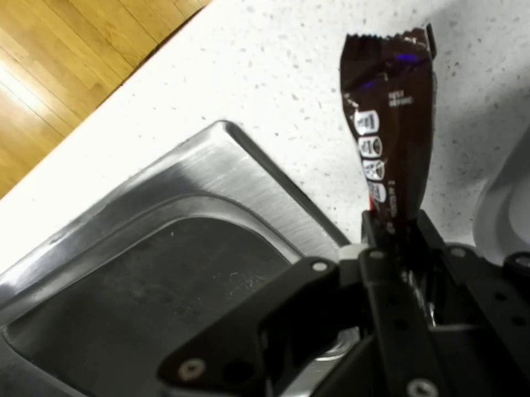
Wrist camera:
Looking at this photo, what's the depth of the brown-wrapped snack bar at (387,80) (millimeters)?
Approx. 119mm.
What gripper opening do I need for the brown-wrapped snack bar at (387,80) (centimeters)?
Approx. 2.6cm.
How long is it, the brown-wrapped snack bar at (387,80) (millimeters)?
Approx. 68mm.
